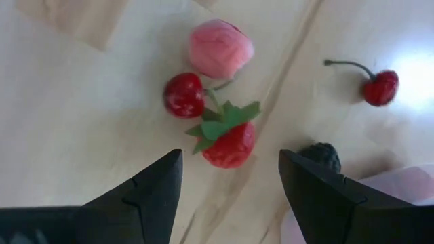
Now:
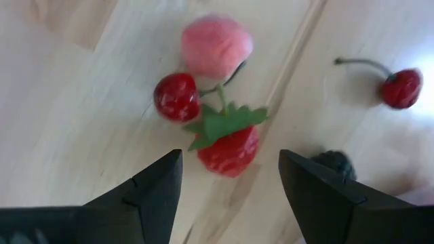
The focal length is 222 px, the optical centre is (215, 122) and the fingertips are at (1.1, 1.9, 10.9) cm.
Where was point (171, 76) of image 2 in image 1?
[179, 77]
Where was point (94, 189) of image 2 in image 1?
[103, 182]
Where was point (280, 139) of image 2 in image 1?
[275, 132]
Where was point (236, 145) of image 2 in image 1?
[238, 139]
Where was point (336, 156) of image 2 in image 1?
[324, 148]
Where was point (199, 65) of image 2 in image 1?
[205, 66]
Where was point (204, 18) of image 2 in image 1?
[210, 24]
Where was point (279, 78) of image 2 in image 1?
[275, 77]
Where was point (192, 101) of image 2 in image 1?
[198, 98]
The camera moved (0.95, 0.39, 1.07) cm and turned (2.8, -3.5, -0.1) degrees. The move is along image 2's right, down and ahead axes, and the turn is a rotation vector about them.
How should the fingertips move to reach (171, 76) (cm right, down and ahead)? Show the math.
In image 1: (179, 77)
Lens distortion: small
With the camera's turn undone = (179, 77) rotated by (-2.8, 3.5, 0.1) degrees = (193, 88)
Shift in x = 193 - 171 = 22 px
Pixels from centre = 193 - 215 = -22 px
Depth = (focal length * move right - pixels from centre * move ahead) / shift = (222 * 0.95 - (-22) * 1.07) / 22 = (210.9 - (-23.54)) / 22 = 234.44 / 22 = 10.7 cm
Right of the camera = (x - centre x) * depth / focal length = (171 - 215) * 10.7 / 222 = -2.1 cm
Down from the camera = (y - centre y) * depth / focal length = (76 - 122) * 10.7 / 222 = -2.2 cm
Offset = (right, down, depth) - fingertips = (-2.1, -2.2, 10.7) - (1.1, 1.9, 10.9) = (-3.2, -4.1, -0.2) cm
Would the fingertips close on that exact spot? no
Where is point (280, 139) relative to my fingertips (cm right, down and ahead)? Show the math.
In image 1: (275, 132)
Lens distortion: small
With the camera's turn undone = (275, 132) rotated by (-2.8, 3.5, 0.1) degrees = (290, 143)
Shift in x = 290 - 280 = 10 px
Pixels from centre = 290 - 215 = 75 px
Depth = (focal length * move right - pixels from centre * move ahead) / shift = (222 * 0.95 - 75 * 1.07) / 10 = (210.9 - 80.25) / 10 = 130.65 / 10 = 13.1 cm
Right of the camera = (x - centre x) * depth / focal length = (280 - 215) * 13.1 / 222 = 3.8 cm
Down from the camera = (y - centre y) * depth / focal length = (139 - 122) * 13.1 / 222 = 1.0 cm
Offset = (right, down, depth) - fingertips = (3.8, 1.0, 13.1) - (1.1, 1.9, 10.9) = (2.7, -0.9, 2.2) cm
Would the fingertips close on that exact spot? no
